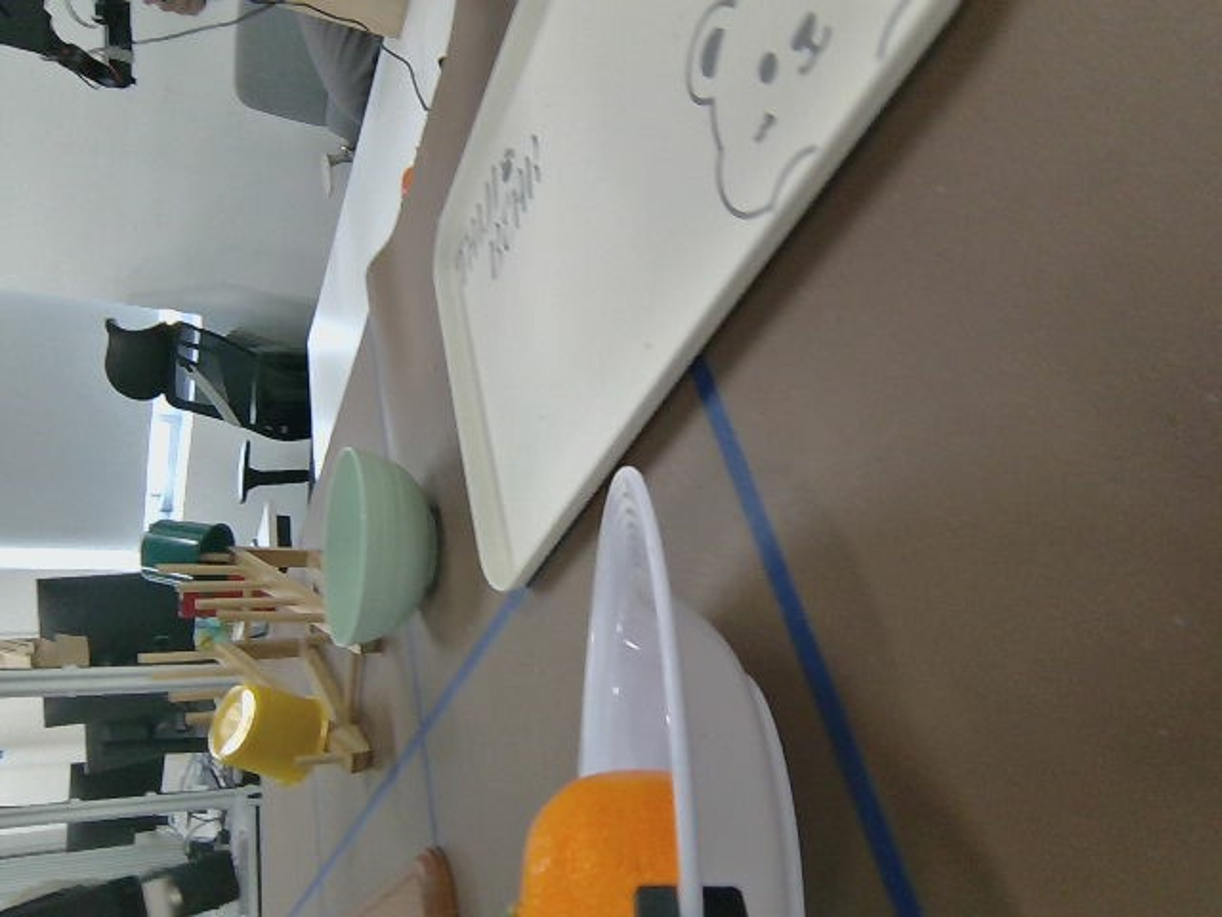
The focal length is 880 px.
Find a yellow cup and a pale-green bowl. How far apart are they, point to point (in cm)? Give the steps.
Yellow cup: at (264, 726), depth ~ 70.2 cm
Pale-green bowl: at (379, 553), depth ~ 54.6 cm
Offset across the image ~ 20.5 cm
Depth offset = 70.2 - 54.6 = 15.6 cm
Straight-line distance = sqrt(offset across the image**2 + depth offset**2) = sqrt(20.5**2 + 15.6**2) = 25.8 cm
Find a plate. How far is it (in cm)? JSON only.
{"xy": [728, 765], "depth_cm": 18.0}
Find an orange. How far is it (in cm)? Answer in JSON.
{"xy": [600, 841], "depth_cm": 19.6}
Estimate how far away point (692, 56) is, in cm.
33.8
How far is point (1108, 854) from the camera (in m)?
0.179
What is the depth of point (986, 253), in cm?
21.6
